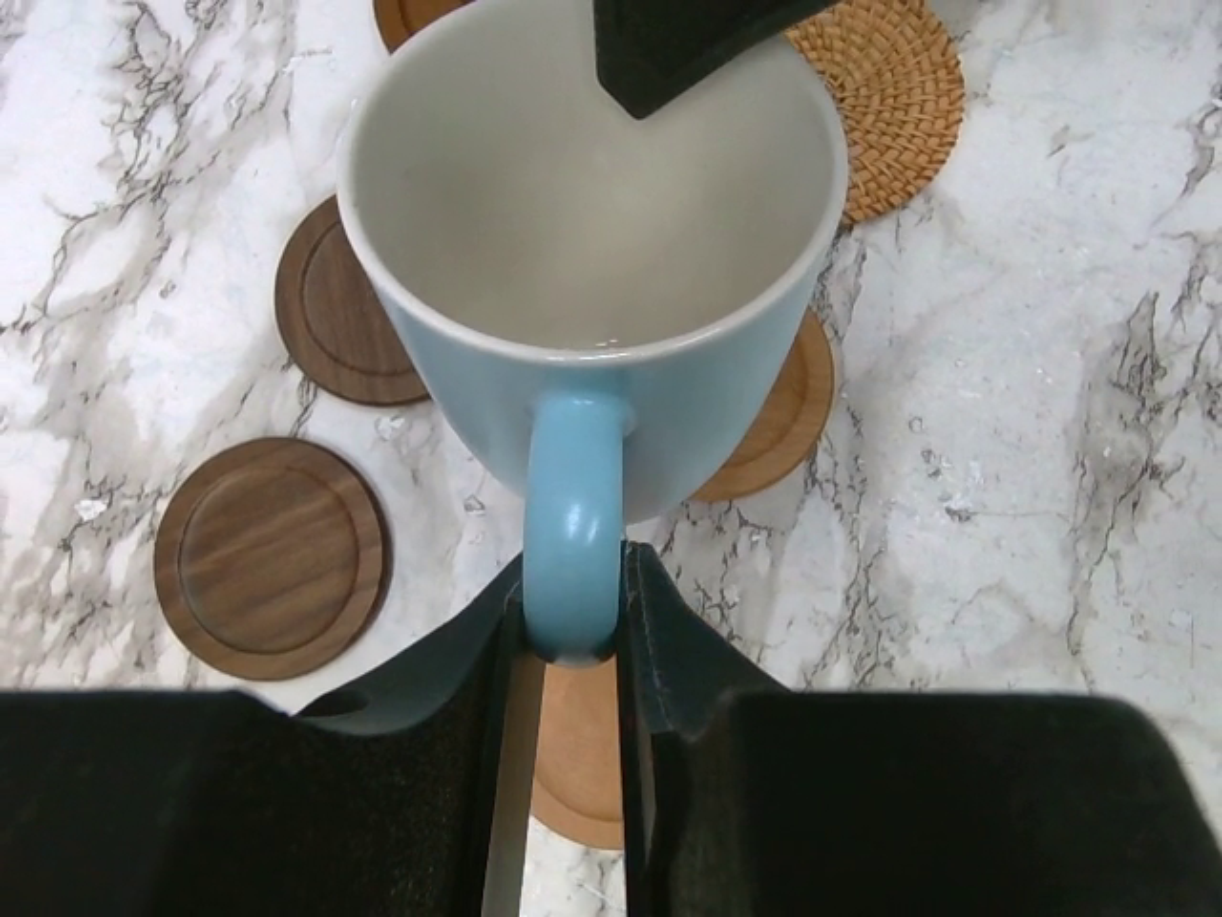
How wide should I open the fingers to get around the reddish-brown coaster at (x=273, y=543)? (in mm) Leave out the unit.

90

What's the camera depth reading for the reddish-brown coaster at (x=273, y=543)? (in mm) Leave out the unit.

277

